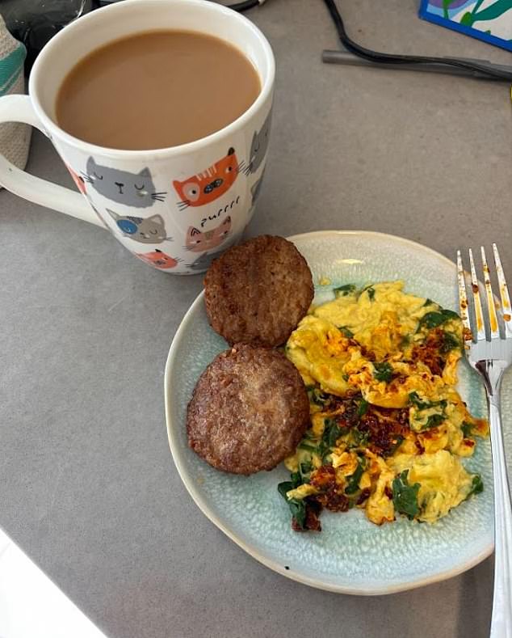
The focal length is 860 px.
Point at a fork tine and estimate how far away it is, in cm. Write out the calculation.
Location: (489, 297)
Edges: (482, 246), (496, 338)
Span in pixels = sqrt((496 - 482)^2 + (338 - 246)^2) = 93 px
Actual span: about 5.3 cm
Distance from the camera = focal length * actual span / span in pixels = 860 * 5.3 / 93 = 49.0 cm
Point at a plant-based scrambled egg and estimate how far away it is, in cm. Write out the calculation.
Location: (379, 410)
Edges: (379, 284), (379, 524)
Span in pixels = 524 - 284 = 240 px
Actual span: about 13.2 cm
Distance from the camera = focal length * actual span / span in pixels = 860 * 13.2 / 240 = 47.3 cm
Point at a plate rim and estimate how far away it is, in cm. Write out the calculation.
Location: (225, 528)
Edges: (290, 237), (342, 593)
Span in pixels = sqrt((342 - 290)^2 + (593 - 237)^2) = 360 px
Actual span: about 17.7 cm
Distance from the camera = focal length * actual span / span in pixels = 860 * 17.7 / 360 = 42.3 cm
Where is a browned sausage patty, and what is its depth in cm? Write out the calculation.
Location: (248, 410)
Edges: (217, 468), (279, 352)
Span in pixels = sqrt((279 - 217)^2 + (468 - 352)^2) = 132 px
Actual span: about 7.0 cm
Distance from the camera = focal length * actual span / span in pixels = 860 * 7.0 / 132 = 45.6 cm
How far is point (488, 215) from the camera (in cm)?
57.6
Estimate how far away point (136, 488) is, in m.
0.484
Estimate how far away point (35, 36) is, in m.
0.630
